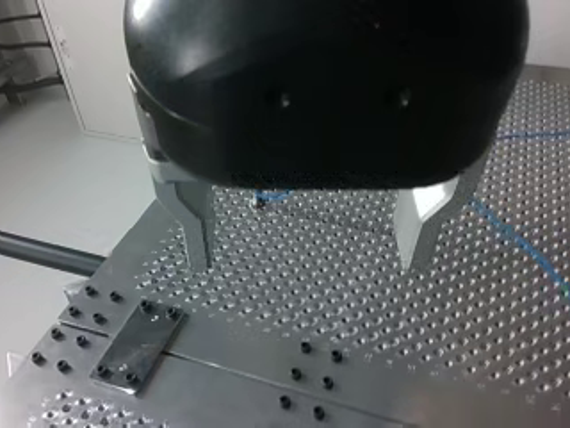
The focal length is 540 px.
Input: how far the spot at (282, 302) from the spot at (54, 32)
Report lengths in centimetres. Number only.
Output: 162.9
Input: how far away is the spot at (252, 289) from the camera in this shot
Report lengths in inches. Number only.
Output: 22.4
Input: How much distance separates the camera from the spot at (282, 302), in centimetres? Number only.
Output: 55.6
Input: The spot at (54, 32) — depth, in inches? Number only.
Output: 71.4
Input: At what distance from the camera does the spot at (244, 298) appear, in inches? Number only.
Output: 22.1
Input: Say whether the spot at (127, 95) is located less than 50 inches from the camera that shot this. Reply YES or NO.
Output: NO.
